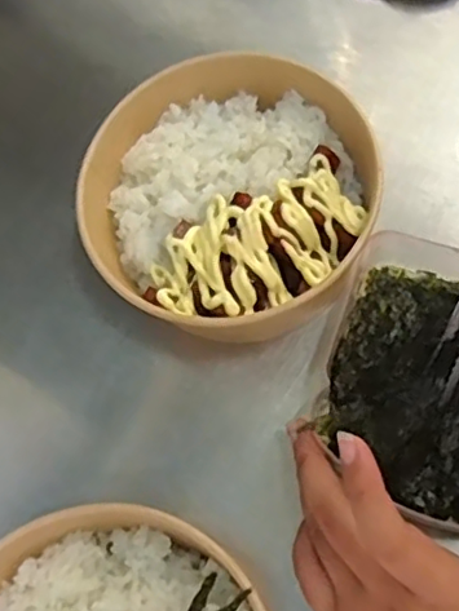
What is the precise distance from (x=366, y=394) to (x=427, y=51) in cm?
21.5

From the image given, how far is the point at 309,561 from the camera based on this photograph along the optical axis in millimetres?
314

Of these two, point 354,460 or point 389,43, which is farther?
point 389,43

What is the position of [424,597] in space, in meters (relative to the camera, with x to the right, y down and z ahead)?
(0.074, 0.111, 0.272)

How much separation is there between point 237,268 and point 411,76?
0.178 meters

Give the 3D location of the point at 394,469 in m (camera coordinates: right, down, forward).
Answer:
(0.071, 0.071, 0.307)

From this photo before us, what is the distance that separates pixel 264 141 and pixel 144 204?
6.8 centimetres

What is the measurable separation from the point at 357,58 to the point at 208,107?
0.106 metres

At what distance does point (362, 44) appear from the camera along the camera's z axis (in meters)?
0.424

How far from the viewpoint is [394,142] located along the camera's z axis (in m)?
0.414

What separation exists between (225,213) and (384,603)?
18.0 centimetres

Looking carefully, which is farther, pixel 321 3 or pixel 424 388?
pixel 321 3

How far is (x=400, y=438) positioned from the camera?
1.022ft

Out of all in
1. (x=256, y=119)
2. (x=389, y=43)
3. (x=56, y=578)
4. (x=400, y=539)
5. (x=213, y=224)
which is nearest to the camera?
(x=400, y=539)

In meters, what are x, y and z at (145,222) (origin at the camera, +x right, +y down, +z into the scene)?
(-0.042, -0.041, 0.363)

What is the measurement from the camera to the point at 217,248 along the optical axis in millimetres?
330

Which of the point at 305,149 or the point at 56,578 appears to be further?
the point at 305,149

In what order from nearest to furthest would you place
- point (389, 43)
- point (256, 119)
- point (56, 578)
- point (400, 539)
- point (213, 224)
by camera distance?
point (400, 539) → point (56, 578) → point (213, 224) → point (256, 119) → point (389, 43)

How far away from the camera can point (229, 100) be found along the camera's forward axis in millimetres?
377

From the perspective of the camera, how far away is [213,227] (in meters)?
0.332

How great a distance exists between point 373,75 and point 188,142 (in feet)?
0.413

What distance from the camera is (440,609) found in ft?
0.884

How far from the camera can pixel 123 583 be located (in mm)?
302
